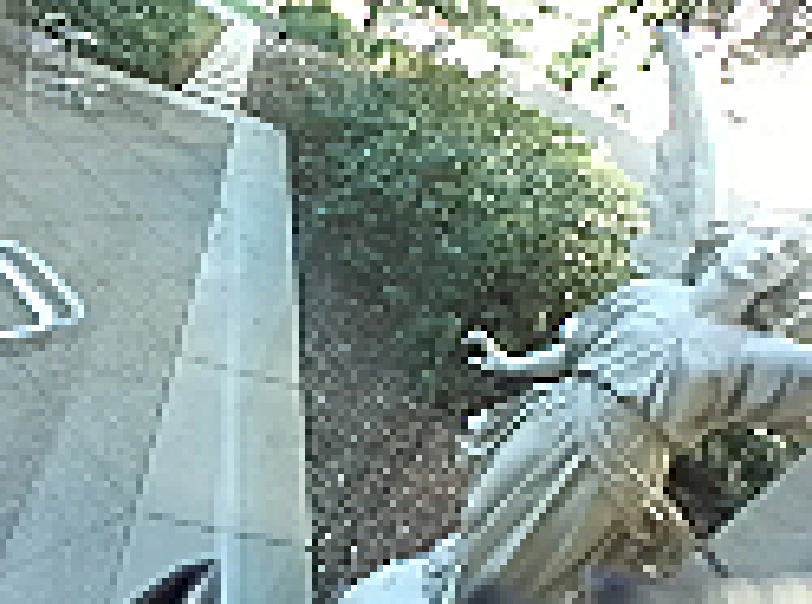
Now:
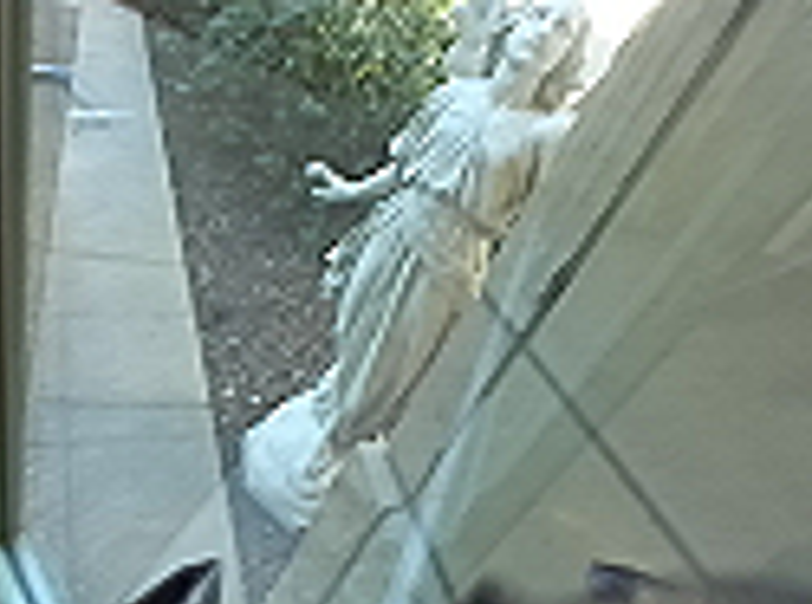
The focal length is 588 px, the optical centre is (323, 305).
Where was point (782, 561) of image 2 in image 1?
out of view
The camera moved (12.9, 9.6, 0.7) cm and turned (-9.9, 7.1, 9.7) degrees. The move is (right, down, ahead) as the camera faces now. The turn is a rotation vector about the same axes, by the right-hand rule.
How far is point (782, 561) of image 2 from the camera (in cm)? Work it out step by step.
Match in image 1: out of view, so can't triangulate
Depth by eye: about 16.9 cm
